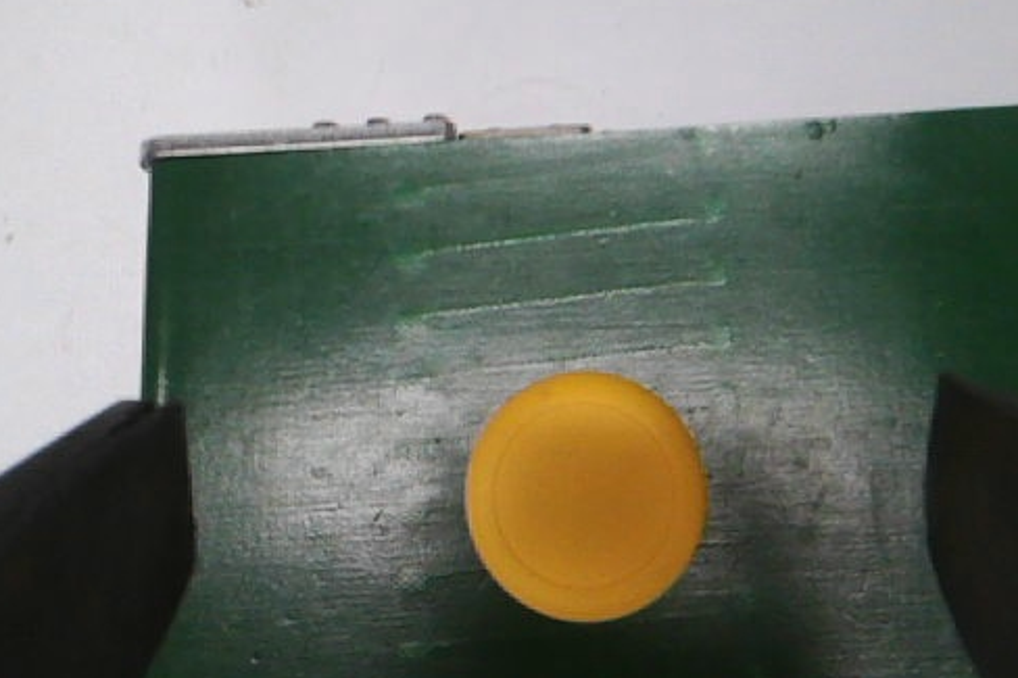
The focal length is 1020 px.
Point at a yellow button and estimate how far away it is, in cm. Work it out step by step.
Location: (585, 476)
Endpoints: (586, 372), (586, 620)
Apparent size = 620 − 372 = 248 px
True size ≈ 3.7 cm
Distance from the camera = focal length × true size ÷ apparent size = 1020 × 3.7 ÷ 248 = 15.2 cm
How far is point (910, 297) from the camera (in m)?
0.233
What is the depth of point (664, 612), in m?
0.221
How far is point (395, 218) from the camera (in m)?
0.244
